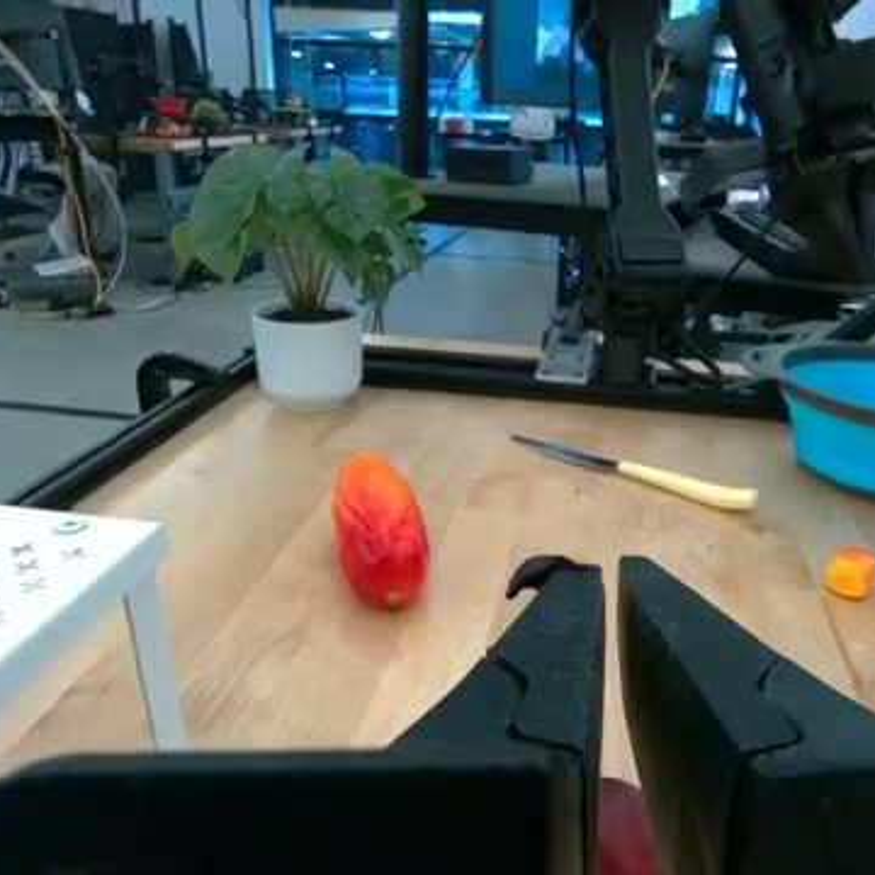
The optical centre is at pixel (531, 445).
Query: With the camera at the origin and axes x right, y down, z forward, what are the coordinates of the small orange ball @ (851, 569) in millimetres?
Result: (189, 74, 463)
